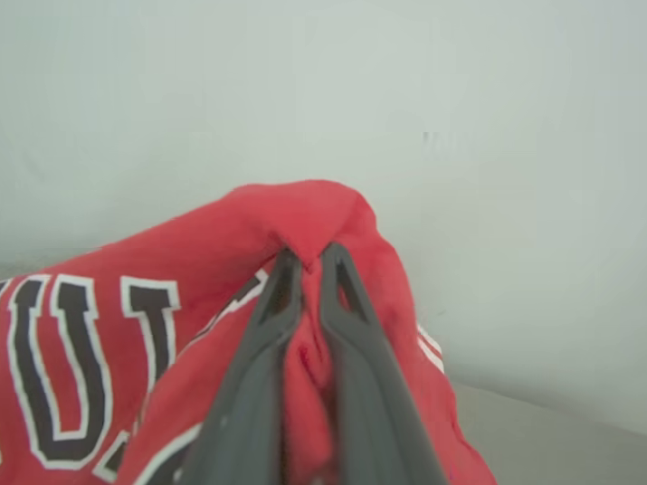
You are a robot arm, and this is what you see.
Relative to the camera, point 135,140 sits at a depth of 19 inches.
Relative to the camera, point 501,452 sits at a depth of 21 inches.
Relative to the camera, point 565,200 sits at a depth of 23 inches.
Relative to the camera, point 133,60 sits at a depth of 17 inches.
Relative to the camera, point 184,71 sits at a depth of 17 inches.
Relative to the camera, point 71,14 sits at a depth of 15 inches.
